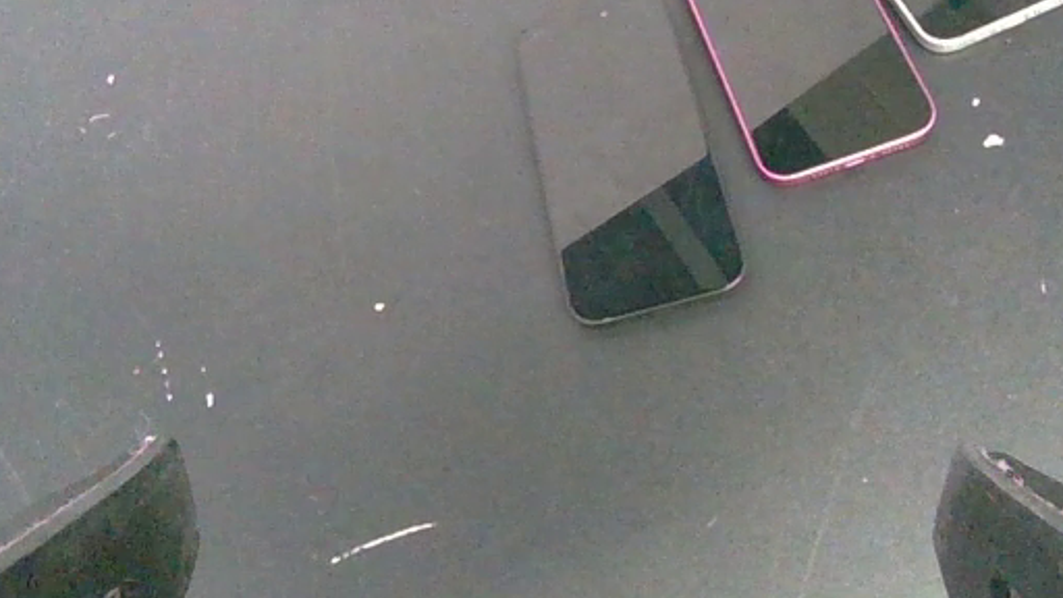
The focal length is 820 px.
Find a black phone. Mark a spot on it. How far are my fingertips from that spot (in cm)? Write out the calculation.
Where the fingertips would meet: pixel (565, 495), depth ≈ 9.6 cm
Black phone: pixel (634, 196), depth ≈ 33.1 cm
Forward = object depth - fingertip depth = 33.1 - 9.6 = 23.5 cm
Right of the fingertips ≈ 2.9 cm
Down from the fingertips ≈ -4.0 cm
Total distance = sqrt(forward^2 + right^2 + down^2) = sqrt(23.5^2 + 2.9^2 + (-4.0)^2) = 24.0 cm
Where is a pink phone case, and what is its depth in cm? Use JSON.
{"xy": [912, 140], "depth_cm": 31.1}
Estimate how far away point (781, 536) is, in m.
0.27
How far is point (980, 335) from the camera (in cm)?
28.1
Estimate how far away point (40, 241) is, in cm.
40.3
